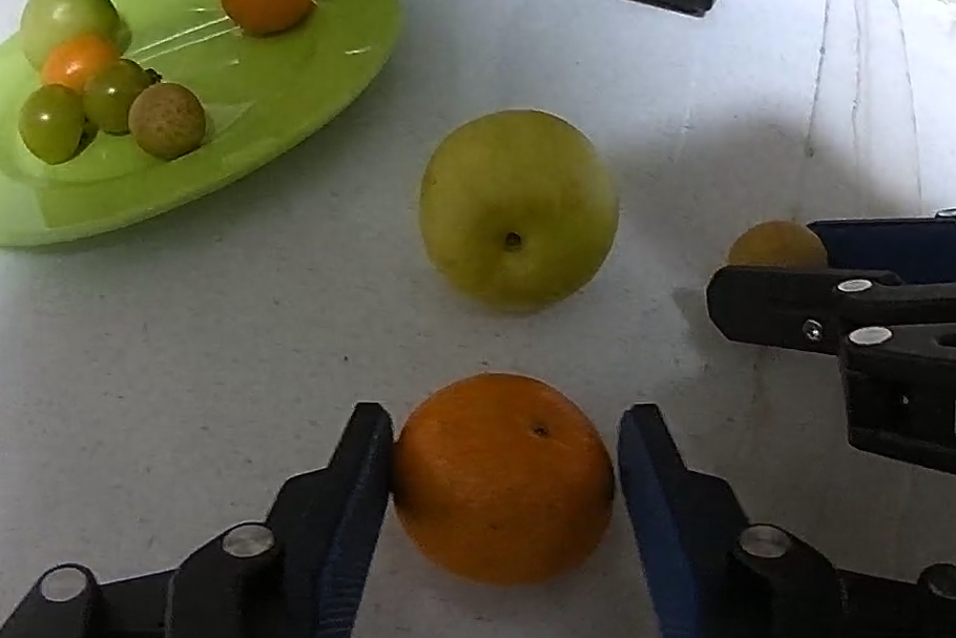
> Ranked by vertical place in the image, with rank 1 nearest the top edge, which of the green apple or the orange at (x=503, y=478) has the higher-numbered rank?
the orange
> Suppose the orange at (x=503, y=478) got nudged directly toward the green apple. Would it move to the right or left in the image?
left
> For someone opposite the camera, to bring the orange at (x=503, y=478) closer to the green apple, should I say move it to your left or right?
right
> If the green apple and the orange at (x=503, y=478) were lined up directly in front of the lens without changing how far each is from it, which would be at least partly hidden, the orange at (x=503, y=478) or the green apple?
the green apple
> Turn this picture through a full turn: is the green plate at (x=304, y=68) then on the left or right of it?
left
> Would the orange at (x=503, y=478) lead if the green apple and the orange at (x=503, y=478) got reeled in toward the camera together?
yes
